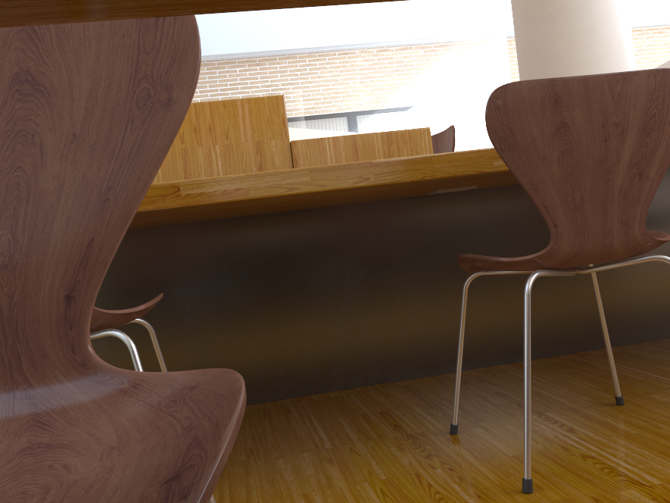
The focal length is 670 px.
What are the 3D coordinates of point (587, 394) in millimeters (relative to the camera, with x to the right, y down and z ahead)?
(630, 357, 1690)

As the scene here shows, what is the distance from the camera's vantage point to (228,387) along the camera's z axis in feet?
1.19

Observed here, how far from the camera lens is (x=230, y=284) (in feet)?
6.47

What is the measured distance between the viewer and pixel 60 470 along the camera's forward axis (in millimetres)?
350

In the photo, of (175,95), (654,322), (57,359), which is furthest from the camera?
(654,322)

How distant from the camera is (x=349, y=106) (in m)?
6.87

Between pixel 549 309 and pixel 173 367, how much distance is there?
1.18m

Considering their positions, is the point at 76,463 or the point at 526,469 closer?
the point at 76,463

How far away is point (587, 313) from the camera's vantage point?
217 centimetres

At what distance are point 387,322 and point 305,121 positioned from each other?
5.00m

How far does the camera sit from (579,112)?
1153 mm

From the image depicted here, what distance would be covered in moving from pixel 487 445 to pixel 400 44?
6127 mm

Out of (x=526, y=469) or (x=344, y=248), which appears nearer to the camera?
(x=526, y=469)

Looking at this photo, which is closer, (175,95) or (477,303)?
(175,95)

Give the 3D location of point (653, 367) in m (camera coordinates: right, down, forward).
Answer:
(0.88, 0.32, 1.88)

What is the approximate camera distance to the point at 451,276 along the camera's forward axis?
209 cm

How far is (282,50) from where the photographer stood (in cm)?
674

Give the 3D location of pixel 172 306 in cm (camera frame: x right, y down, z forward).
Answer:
(-47, 16, 194)

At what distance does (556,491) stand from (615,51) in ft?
6.18

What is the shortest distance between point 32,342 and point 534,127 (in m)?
0.92

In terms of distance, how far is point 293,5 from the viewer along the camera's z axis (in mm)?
237

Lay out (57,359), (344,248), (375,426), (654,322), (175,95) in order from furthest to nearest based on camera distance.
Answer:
(654,322), (344,248), (375,426), (175,95), (57,359)

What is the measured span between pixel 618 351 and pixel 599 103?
1.21m
